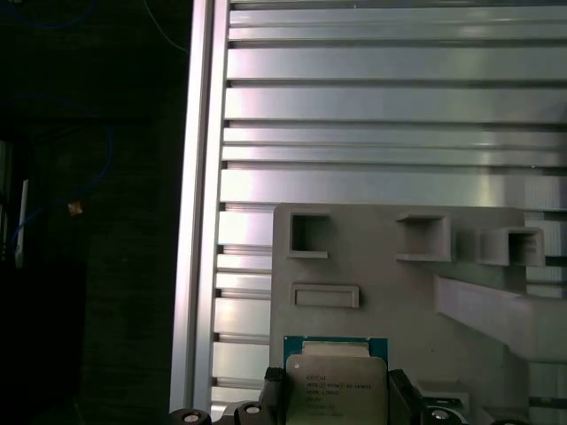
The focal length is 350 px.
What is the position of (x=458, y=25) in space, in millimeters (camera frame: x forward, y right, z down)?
(319, 161, -176)

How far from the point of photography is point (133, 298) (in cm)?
114.3

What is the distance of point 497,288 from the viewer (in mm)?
296

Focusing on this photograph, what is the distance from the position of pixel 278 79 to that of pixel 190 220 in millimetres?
157

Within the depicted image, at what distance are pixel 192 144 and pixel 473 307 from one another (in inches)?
10.52

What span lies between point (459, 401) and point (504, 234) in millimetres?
135

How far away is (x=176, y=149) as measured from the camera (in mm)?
1170

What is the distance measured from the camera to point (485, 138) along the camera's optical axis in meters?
0.31

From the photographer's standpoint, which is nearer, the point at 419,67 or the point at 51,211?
the point at 419,67

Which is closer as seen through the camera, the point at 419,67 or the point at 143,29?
the point at 419,67

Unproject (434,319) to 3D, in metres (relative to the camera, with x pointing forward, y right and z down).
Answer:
(0.297, 0.129, 0.088)

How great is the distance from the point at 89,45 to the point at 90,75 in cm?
11.2

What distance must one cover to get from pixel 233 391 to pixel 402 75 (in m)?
0.33

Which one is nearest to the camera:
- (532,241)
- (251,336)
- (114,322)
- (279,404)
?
(279,404)

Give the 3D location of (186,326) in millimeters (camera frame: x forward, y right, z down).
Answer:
(319, -89, 100)

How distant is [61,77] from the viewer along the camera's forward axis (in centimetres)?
122.3

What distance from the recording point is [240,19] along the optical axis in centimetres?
33.8

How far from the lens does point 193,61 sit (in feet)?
1.11

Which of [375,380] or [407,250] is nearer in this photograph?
[375,380]

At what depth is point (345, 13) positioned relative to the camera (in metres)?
0.33

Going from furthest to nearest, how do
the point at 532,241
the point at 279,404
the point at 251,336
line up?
1. the point at 251,336
2. the point at 532,241
3. the point at 279,404

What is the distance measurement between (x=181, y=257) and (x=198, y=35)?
0.703 ft

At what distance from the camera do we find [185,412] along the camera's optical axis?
0.10 meters
